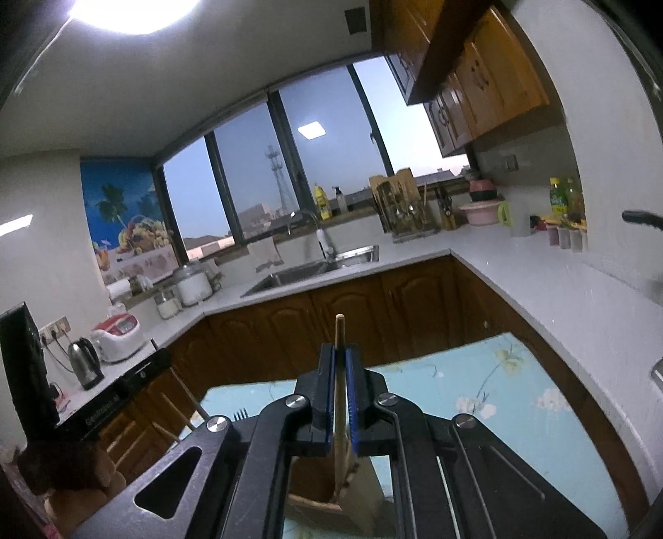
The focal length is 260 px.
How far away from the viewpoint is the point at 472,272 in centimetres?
83.8

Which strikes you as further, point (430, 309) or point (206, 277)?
point (206, 277)

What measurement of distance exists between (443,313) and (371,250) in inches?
22.93

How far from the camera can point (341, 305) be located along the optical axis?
1.271m

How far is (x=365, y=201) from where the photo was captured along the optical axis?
171.9 centimetres

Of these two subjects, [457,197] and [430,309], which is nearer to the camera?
[430,309]

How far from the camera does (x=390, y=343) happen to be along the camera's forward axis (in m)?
1.299

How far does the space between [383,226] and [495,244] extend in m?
0.722

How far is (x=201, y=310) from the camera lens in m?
1.488

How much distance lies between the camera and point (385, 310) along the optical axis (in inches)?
48.94

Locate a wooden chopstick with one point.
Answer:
[340,373]

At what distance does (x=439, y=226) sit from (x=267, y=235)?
4.137 ft

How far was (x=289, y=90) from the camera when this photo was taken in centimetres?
160.4

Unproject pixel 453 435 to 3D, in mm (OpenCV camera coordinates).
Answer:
(35, 46, 62)

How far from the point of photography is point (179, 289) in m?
1.650

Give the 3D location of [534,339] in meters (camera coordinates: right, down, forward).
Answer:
(0.424, 0.119, 0.417)

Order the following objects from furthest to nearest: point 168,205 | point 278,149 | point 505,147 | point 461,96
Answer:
point 168,205 > point 278,149 > point 505,147 > point 461,96

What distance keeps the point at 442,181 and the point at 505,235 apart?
757 mm
